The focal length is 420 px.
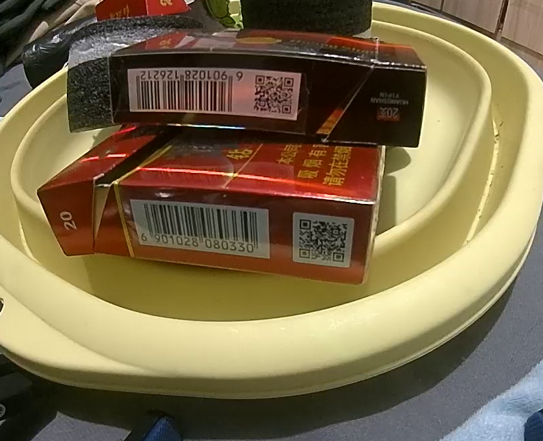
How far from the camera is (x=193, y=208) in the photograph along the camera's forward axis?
10.4 centimetres

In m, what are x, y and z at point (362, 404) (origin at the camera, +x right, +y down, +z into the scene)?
(0.026, 0.054, 0.113)

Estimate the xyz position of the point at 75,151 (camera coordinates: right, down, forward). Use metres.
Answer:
(-0.118, -0.045, 0.229)

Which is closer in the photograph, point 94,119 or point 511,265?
point 511,265

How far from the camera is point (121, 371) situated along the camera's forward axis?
0.097 meters

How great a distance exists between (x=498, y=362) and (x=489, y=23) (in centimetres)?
184.6

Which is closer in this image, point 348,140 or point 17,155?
point 348,140

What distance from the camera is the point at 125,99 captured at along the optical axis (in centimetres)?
12.5

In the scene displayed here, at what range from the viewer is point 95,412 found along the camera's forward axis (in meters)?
0.120

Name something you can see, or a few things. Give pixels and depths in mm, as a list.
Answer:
- black box [267, 93]: 116 mm
- red Diamond box [225, 211]: 102 mm
- pale yellow collapsible basin [225, 340]: 97 mm

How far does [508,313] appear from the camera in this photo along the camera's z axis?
0.128 m

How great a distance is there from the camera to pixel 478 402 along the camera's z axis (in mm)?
108

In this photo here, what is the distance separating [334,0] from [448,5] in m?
1.869

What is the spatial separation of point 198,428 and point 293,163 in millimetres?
81

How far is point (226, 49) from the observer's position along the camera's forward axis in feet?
0.367

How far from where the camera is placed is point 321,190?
9.7 centimetres

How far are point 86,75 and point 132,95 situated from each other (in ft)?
0.238

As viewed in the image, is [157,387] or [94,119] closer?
[157,387]
